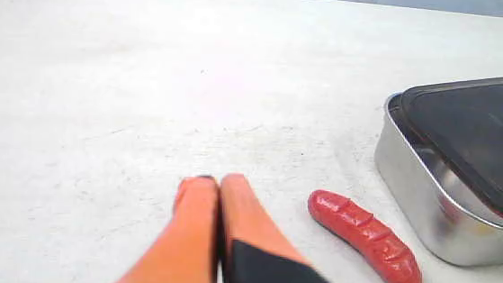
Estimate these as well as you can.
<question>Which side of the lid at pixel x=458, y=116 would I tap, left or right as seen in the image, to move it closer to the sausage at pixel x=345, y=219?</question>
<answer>right</answer>
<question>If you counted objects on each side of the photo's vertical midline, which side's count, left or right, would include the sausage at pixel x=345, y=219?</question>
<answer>right</answer>
